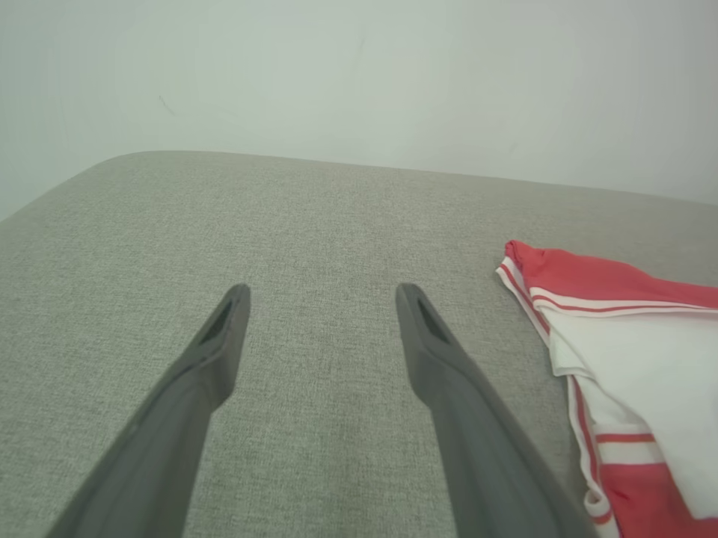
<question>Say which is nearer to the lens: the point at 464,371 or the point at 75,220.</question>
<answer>the point at 464,371</answer>
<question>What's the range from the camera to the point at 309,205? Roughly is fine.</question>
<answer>340 mm</answer>
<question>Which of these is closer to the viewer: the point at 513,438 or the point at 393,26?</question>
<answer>the point at 513,438</answer>
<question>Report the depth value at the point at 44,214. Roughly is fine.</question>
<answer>307 mm</answer>
